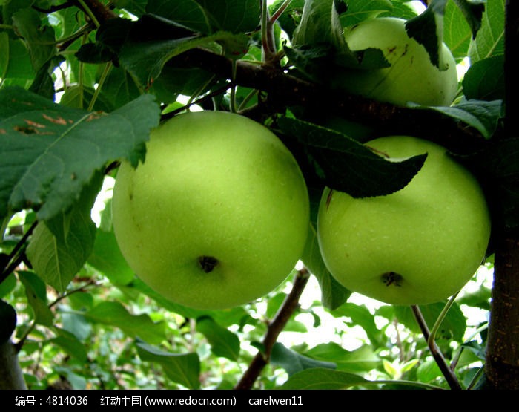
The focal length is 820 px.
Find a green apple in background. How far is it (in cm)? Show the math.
Position in the image: (211, 211)
Opposite edges: (168, 298), (254, 122)
Span in pixels = √((254 - 168)² + (298 - 122)²) = 196 px
Physical span ≈ 7.8 cm
Depth = focal length · physical span / span in pixels = 820 · 7.8 / 196 = 32.6 cm
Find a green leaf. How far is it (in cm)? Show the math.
Position in the image: (351, 162)
Opposite edges: (278, 125), (405, 184)
Span in pixels = √((405 - 278)² + (184 - 125)²) = 140 px
Physical span ≈ 5.6 cm
Depth = focal length · physical span / span in pixels = 820 · 5.6 / 140 = 32.8 cm
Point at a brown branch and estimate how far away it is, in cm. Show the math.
Position in the image: (337, 102)
Opposite edges: (179, 56), (484, 145)
Span in pixels = √((484 - 179)² + (145 - 56)²) = 318 px
Physical span ≈ 13.9 cm
Depth = focal length · physical span / span in pixels = 820 · 13.9 / 318 = 35.8 cm
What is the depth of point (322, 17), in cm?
35.1
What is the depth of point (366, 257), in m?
0.339
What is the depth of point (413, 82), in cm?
36.9
